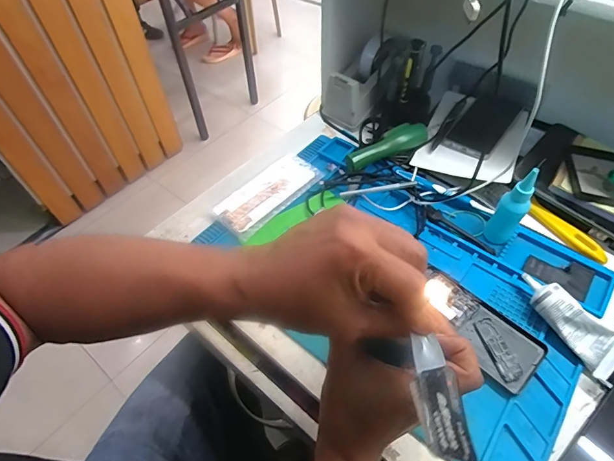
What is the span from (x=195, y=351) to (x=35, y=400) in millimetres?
800

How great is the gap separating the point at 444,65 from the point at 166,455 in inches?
30.82

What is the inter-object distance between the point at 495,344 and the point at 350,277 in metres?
0.297

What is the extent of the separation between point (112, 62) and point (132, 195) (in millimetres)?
609

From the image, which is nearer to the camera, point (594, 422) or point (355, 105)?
point (594, 422)

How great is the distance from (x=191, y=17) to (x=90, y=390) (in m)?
1.376

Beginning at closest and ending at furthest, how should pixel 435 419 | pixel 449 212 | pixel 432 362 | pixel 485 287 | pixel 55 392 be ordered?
1. pixel 435 419
2. pixel 432 362
3. pixel 485 287
4. pixel 449 212
5. pixel 55 392

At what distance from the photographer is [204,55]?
7.777 feet

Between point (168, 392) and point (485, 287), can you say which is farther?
point (168, 392)

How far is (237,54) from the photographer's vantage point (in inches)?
94.89

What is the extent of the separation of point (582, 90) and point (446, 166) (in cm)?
26.4

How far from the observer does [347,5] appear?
0.622 meters

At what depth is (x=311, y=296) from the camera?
0.791 feet

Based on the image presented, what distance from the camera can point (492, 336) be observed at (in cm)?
44.1

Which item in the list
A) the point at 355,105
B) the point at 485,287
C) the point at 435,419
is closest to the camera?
the point at 435,419

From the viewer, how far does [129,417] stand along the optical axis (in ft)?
1.917

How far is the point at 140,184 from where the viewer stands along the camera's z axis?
1.789 meters

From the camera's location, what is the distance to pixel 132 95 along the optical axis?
5.198 ft

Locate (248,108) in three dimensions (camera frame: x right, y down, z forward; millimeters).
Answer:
(-309, -651, 2069)

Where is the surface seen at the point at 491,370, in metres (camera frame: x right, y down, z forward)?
(0.204, 0.155, 0.421)

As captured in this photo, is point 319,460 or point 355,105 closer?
point 319,460

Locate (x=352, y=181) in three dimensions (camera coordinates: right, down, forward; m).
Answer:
(0.072, -0.077, 0.604)

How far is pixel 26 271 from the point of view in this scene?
313mm
